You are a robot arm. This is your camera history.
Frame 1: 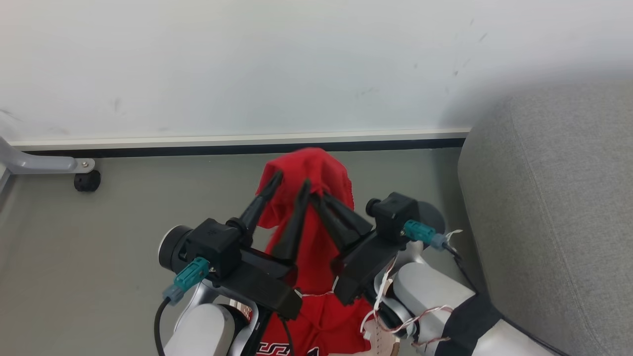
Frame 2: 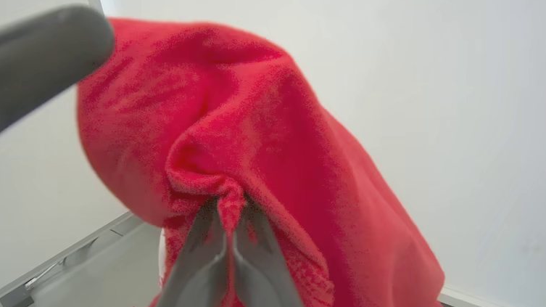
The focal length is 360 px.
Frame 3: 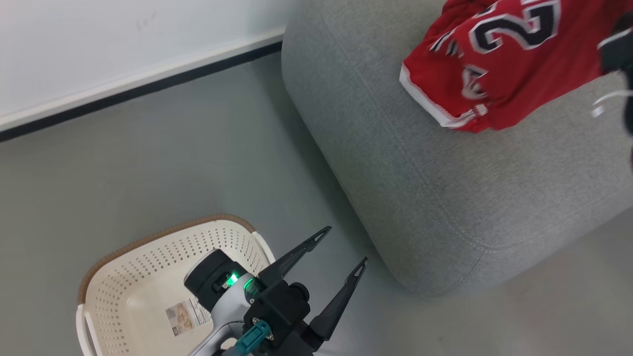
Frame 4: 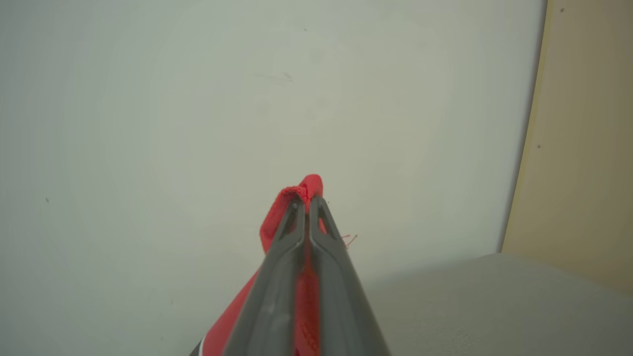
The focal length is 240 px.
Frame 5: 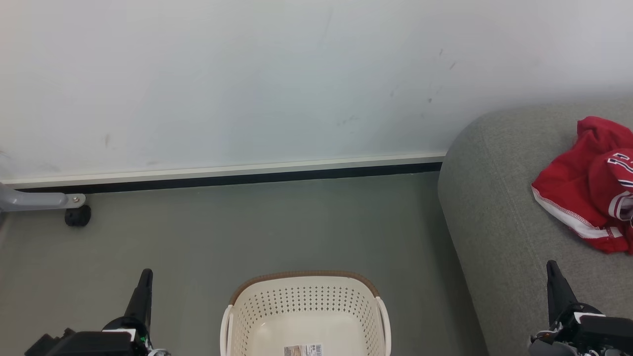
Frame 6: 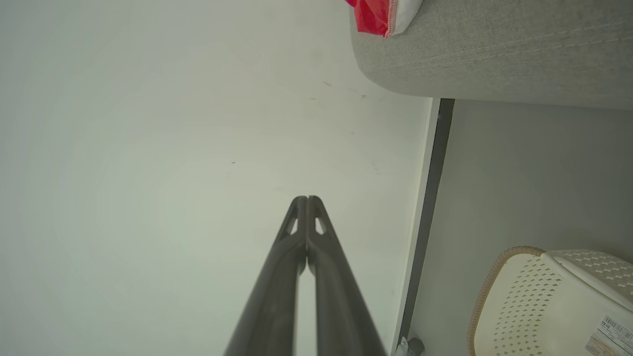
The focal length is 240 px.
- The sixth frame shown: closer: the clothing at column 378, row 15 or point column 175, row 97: The clothing at column 378, row 15.
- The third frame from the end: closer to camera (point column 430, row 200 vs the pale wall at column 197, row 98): The pale wall at column 197, row 98.
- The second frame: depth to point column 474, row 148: 51 centimeters.
